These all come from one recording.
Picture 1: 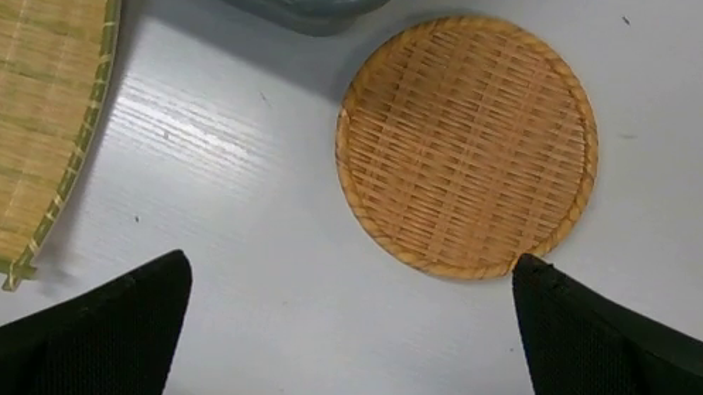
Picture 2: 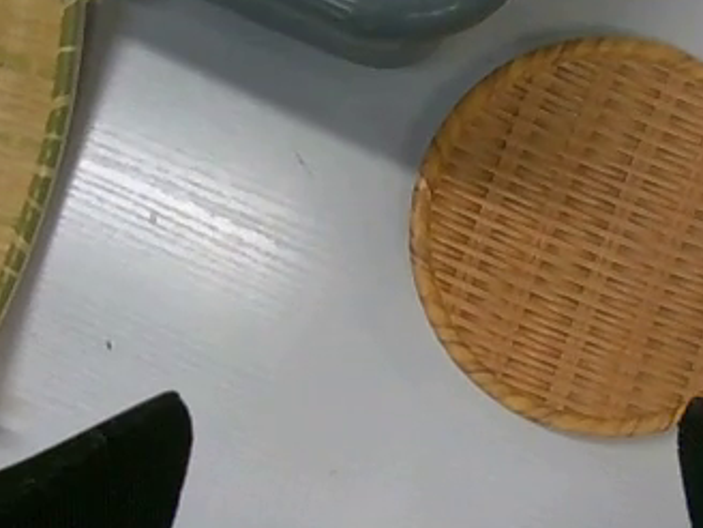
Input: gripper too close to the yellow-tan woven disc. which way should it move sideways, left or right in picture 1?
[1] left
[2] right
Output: [1]
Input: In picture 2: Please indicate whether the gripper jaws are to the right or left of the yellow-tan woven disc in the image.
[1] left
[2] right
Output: [1]
